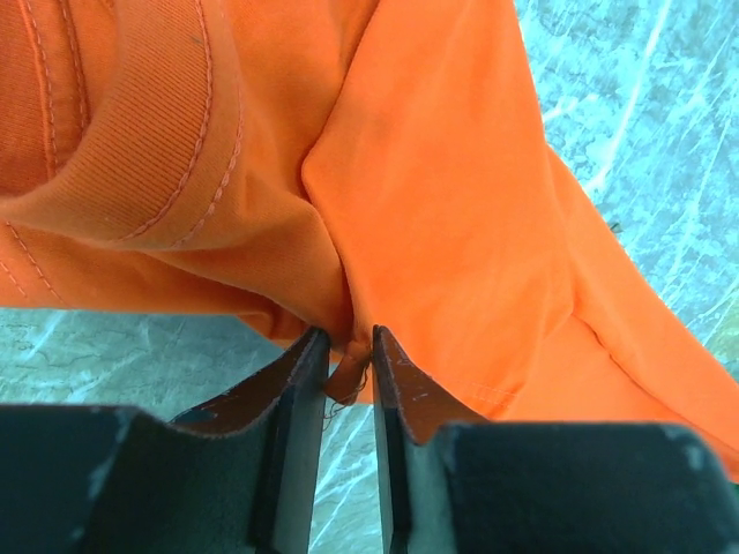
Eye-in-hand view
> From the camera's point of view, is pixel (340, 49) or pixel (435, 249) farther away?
Pixel (435, 249) is farther.
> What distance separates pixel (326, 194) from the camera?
Maybe 15.6 cm.
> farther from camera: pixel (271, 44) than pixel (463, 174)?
no
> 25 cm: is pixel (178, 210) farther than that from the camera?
no
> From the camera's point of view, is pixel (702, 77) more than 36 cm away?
no
